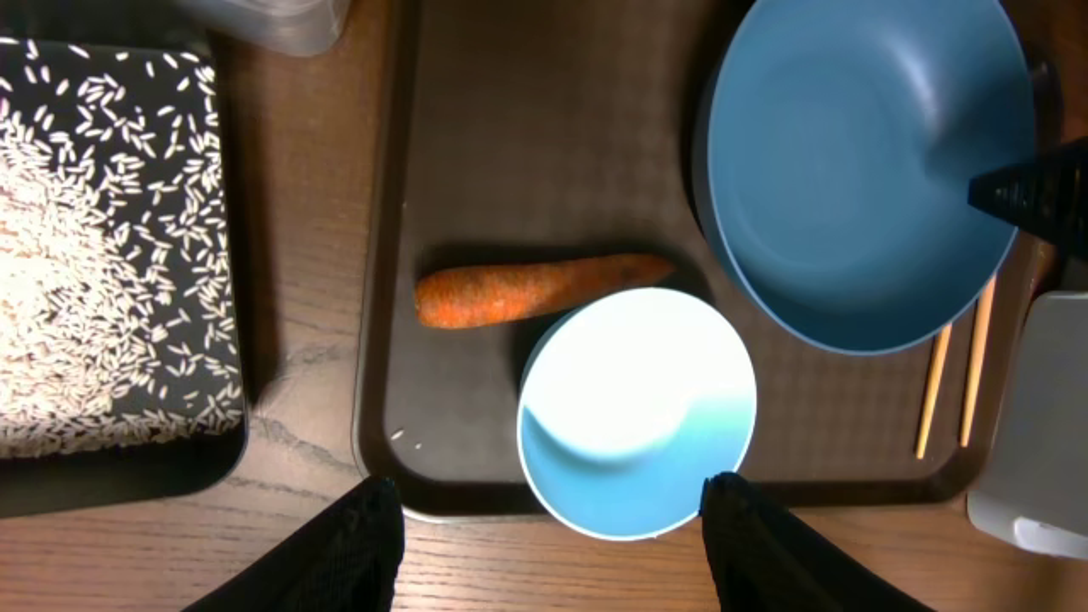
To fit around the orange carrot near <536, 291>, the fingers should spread 1 inch.
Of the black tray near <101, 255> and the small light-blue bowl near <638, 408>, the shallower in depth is the black tray.
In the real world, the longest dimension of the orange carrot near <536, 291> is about 5 inches.
